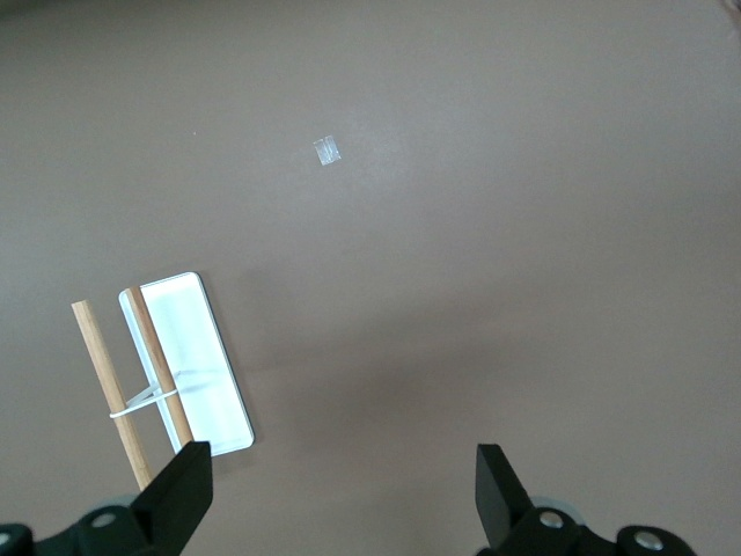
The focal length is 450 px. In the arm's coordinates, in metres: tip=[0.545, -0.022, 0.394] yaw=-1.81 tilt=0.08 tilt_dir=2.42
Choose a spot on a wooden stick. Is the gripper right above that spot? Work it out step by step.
Wooden stick: pixel (83, 313)
Spot straight below the gripper: (377, 281)
Offset right in the picture ≈ -0.248 m
Offset up in the picture ≈ 0.007 m, after correcting for the viewing angle (in raw pixels, the point is below the landing spot)
Picture right, in the arm's axes = (cos(yaw), sin(yaw)) = (cos(-1.81), sin(-1.81)) = (-0.237, -0.972)
Picture up, in the arm's axes = (-sin(yaw), cos(yaw)) = (0.972, -0.237)
Move = offset right × picture right + offset up × picture up = -0.248 × (-0.237, -0.972) + 0.007 × (0.972, -0.237) = (0.066, 0.239) m
Target = tip + move = (0.545, -0.022) + (0.066, 0.239) = (0.611, 0.217) m
Distance to move = √(0.066² + 0.239²) = 0.248 m
Lined up (within 0.02 m)? 0.248 ≥ 0.02, so no
